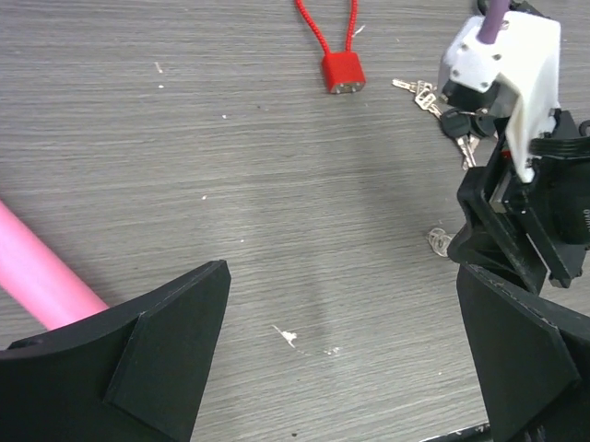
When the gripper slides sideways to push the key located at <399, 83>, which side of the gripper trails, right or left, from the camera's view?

left

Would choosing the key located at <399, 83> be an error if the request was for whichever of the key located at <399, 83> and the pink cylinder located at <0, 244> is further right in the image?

no

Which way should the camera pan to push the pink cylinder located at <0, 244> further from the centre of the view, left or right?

right

